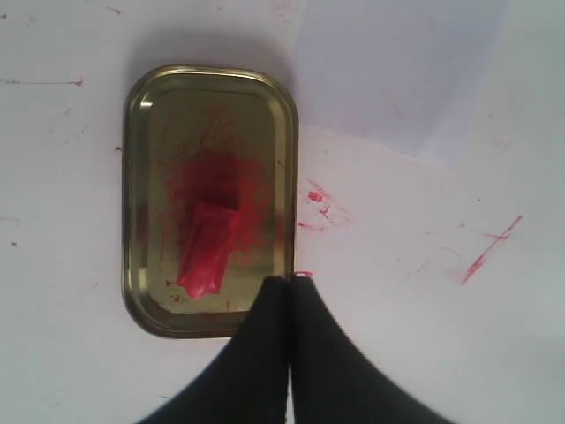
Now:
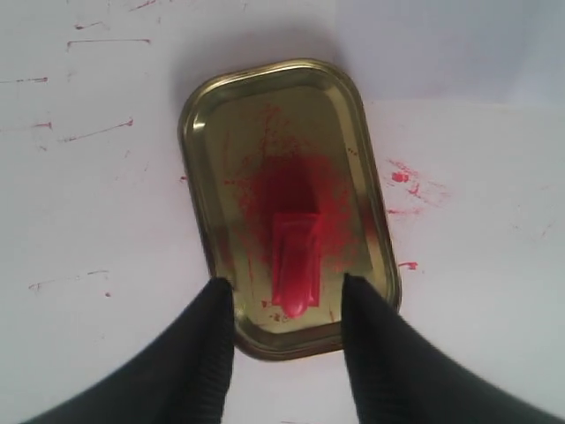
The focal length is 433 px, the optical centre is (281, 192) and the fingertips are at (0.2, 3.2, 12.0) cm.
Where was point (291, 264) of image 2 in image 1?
[202, 251]
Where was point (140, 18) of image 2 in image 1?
out of view
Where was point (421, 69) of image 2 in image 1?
[354, 109]
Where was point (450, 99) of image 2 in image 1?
[371, 140]
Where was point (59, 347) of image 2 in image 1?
out of view
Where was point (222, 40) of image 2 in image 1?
[189, 33]
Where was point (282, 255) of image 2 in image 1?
[195, 242]
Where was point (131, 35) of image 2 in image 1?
[103, 2]
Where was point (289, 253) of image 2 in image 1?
[202, 241]
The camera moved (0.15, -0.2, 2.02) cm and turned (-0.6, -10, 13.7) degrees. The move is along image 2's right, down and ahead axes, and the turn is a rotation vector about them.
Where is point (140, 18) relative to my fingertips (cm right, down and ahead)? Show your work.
Same point in image 1: out of view, so can't triangulate
Depth by eye ≈ 20.8 cm
Right of the camera = (x − centre x) × depth ÷ focal length = (140 − 281) × 20.8 ÷ 433 = -6.8 cm
Down from the camera = (y − centre y) × depth ÷ focal length = (18 − 192) × 20.8 ÷ 433 = -8.4 cm
Offset = (right, down, depth) − fingertips = (-6.8, -8.4, 20.8) − (0.2, 3.2, 12.0) = (-7.0, -11.6, 8.8) cm
If I closed now, would that point be between the fingertips? no
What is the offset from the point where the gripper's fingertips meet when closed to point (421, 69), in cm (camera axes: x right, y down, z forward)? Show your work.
Same point in image 1: (354, 109)
Lens distortion: small
Without the rotation = (354, 109) rotated by (0.6, 10, -13.7) degrees = (411, 76)
Disparity in x = 411 − 421 = -10 px
Pixels from centre = 411 − 281 = 130 px
Depth = (focal length × move right − pixels from centre × move ahead) ÷ disparity = (433 × 0.15 − 130 × 2.02) ÷ (-10) = (64.95 − 262.6) ÷ (-10) = -197.65 ÷ (-10) = 19.8 cm
Right of the camera = (x − centre x) × depth ÷ focal length = (421 − 281) × 19.8 ÷ 433 = 6.4 cm
Down from the camera = (y − centre y) × depth ÷ focal length = (69 − 192) × 19.8 ÷ 433 = -5.6 cm
Offset = (right, down, depth) − fingertips = (6.4, -5.6, 19.8) − (0.2, 3.2, 12.0) = (6.2, -8.8, 7.8) cm
If I closed now, would that point be between the fingertips? no
